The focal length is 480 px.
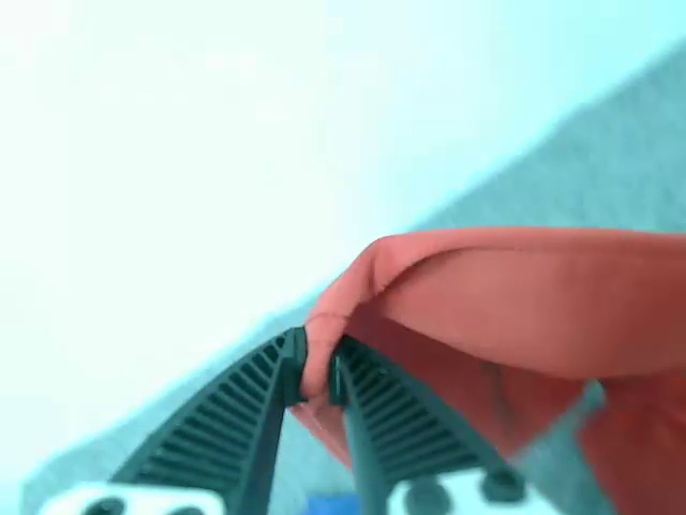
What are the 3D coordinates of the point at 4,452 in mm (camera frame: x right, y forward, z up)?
(-406, 581, -233)

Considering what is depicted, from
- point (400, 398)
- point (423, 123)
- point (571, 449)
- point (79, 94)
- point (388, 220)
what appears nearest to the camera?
point (400, 398)

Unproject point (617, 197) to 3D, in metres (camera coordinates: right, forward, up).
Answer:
(0.259, 0.455, 0.057)

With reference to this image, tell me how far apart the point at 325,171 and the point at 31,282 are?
30.5cm

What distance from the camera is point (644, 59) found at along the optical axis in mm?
531

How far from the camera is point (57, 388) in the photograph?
55.0cm

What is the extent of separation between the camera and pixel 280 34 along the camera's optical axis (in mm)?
414

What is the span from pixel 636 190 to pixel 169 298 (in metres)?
0.478

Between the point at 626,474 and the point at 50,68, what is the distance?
0.487m

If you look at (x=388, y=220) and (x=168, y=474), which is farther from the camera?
(x=388, y=220)

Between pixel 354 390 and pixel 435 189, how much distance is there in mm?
473

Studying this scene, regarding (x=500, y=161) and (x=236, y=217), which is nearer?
(x=236, y=217)

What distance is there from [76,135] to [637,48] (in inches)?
22.35

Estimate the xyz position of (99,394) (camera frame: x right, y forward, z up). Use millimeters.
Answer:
(-285, 572, -159)

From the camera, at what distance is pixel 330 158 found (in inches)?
19.48

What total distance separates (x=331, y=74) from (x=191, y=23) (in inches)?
5.02

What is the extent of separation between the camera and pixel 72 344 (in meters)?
0.522

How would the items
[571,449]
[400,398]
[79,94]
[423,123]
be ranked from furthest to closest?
[423,123], [79,94], [571,449], [400,398]

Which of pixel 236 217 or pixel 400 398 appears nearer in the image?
pixel 400 398

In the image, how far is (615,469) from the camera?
0.963ft

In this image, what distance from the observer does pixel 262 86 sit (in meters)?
0.435

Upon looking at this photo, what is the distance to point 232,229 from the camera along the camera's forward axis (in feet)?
1.647

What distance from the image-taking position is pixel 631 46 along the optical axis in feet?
1.706
